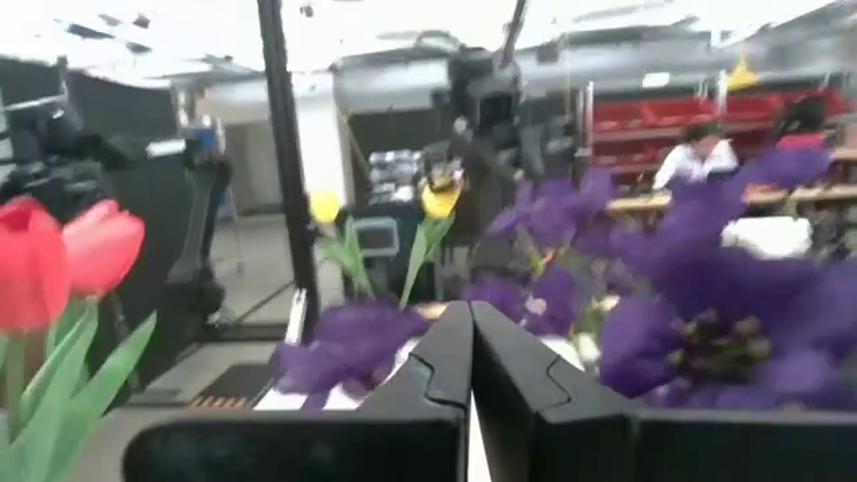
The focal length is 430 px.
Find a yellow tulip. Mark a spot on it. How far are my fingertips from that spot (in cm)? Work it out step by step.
Where the fingertips would meet: pixel (472, 316), depth: about 10.9 cm
Yellow tulip: pixel (438, 201), depth: about 53.3 cm
Ahead = object depth - fingertip depth = 53.3 - 10.9 = 42.4 cm
Right of the fingertips: about -0.1 cm
Down from the fingertips: about -7.0 cm
Total distance = sqrt(ahead^2 + right^2 + down^2) = sqrt(42.4^2 + (-0.1)^2 + (-7.0)^2) = 43.0 cm
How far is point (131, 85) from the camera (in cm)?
258.0
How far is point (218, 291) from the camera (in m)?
0.91
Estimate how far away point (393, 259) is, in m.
3.02
